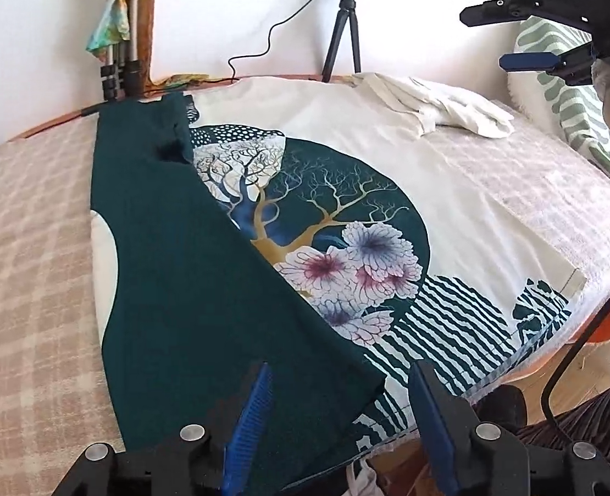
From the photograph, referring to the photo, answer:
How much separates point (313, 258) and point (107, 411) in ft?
0.512

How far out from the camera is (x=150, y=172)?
28.7 centimetres

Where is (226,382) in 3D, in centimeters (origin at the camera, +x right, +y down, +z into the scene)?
(-4.0, 6.4, 15.3)

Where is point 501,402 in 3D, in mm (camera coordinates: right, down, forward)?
(329, 258, 456)

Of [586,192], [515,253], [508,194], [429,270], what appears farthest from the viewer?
[586,192]

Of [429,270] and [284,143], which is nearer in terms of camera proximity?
[429,270]

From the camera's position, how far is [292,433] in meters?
0.138

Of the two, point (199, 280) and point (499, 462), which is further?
point (199, 280)

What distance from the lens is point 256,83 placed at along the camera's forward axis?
508 millimetres

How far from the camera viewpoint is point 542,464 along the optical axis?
53mm

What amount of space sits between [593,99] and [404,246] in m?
0.986

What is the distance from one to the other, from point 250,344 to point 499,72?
1057 millimetres

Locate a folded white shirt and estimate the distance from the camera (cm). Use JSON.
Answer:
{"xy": [440, 97], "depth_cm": 45.9}

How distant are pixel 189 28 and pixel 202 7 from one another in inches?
1.82

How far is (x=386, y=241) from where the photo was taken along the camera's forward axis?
0.242 metres

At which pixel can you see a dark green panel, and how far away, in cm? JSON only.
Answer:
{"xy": [194, 287], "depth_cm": 19.1}

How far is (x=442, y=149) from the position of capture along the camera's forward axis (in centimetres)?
39.7

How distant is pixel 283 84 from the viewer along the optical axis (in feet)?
1.693

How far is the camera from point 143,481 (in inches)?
2.39
